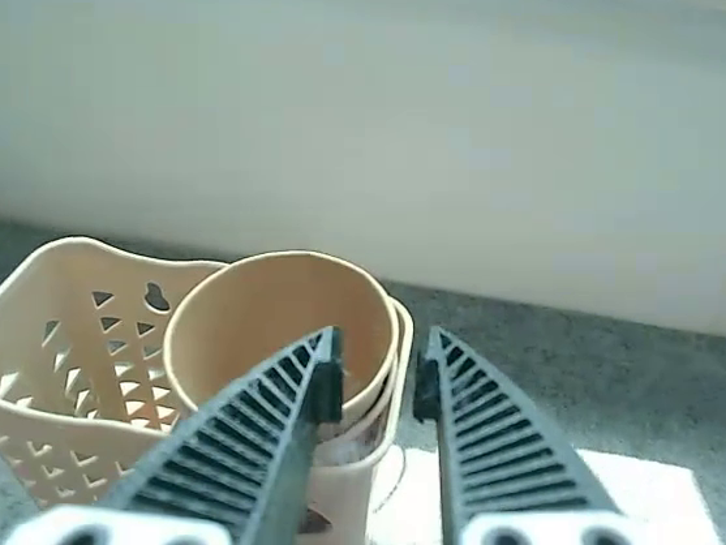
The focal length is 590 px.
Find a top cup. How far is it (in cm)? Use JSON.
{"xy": [265, 300], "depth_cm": 22.6}
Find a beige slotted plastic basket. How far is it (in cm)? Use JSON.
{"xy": [56, 369], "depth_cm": 24.8}
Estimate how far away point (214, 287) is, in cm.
20.9
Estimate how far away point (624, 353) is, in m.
0.42
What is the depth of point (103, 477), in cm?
20.3
